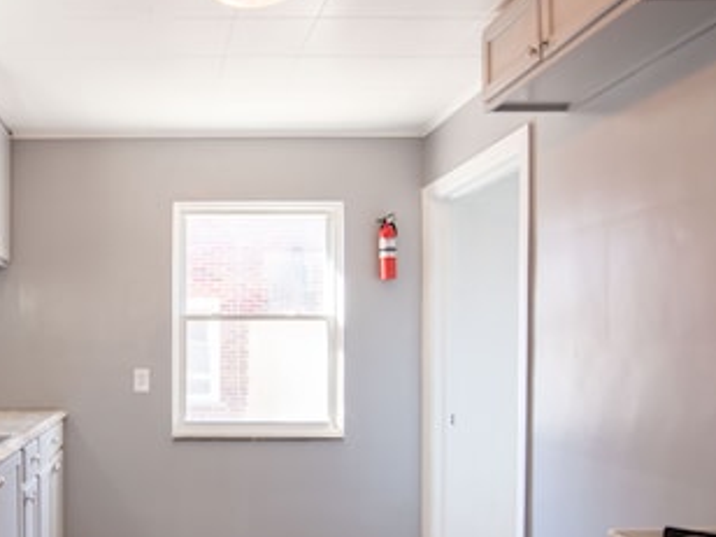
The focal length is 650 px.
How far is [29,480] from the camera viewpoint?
94.8 inches

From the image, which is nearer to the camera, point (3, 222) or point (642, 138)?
point (642, 138)

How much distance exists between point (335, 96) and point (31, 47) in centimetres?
144

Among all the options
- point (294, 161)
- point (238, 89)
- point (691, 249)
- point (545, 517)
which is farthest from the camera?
point (294, 161)

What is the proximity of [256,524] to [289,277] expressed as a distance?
1427 millimetres

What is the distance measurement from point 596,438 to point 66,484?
2.66m

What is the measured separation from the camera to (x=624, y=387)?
2242 millimetres

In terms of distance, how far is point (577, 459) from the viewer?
2457 mm

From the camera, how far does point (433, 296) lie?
3756 mm

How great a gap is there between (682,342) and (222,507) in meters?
2.47

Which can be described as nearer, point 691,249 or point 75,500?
point 691,249

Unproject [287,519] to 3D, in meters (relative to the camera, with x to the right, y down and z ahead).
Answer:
(-0.41, 1.43, 3.55)

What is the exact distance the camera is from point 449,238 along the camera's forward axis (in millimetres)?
3805

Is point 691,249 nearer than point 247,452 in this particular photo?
Yes

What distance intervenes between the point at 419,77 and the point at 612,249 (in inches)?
51.7

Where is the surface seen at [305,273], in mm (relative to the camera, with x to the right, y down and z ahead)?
(-328, 38, 3826)

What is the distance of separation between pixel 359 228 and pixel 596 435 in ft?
6.16

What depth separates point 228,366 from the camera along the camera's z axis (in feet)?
12.0

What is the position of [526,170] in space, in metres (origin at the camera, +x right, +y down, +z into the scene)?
(0.64, -0.37, 2.88)

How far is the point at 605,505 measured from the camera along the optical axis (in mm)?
2295

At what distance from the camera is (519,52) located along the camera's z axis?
7.82 feet

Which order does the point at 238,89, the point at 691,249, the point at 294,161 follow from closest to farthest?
the point at 691,249, the point at 238,89, the point at 294,161

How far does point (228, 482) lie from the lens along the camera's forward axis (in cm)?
351
